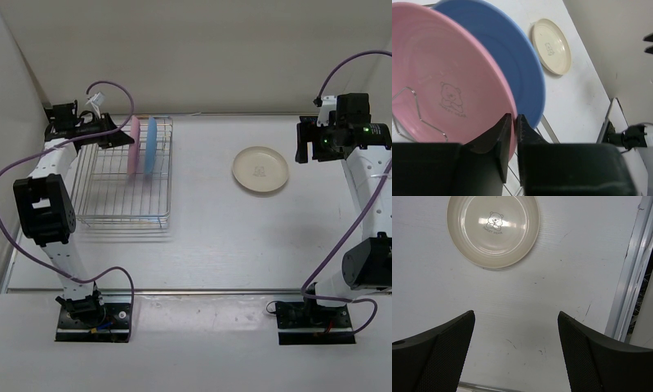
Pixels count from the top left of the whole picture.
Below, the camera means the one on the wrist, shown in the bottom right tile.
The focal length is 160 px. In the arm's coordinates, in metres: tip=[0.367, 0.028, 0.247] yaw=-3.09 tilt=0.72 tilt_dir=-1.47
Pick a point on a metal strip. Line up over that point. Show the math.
Metal strip: pixel (630, 277)
Where the gripper would land: (524, 287)
Offset right in the picture ≈ 0.255 m
Offset up in the picture ≈ 0.026 m
Picture right, in the arm's axes = (cos(yaw), sin(yaw)) = (cos(-3.09), sin(-3.09)) = (-0.999, -0.052)
Picture up, in the arm's axes = (-sin(yaw), cos(yaw)) = (0.052, -0.999)
Move = offset right × picture right + offset up × picture up = 0.255 × (-0.999, -0.052) + 0.026 × (0.052, -0.999) = (-0.253, -0.039) m
Goal = tip + move = (0.367, 0.028) + (-0.253, -0.039) = (0.114, -0.011) m
Distance to move = √((-0.253)² + (-0.039)²) = 0.256 m
Lined up before moving (within 0.02 m)? 0.256 ≥ 0.02, so no
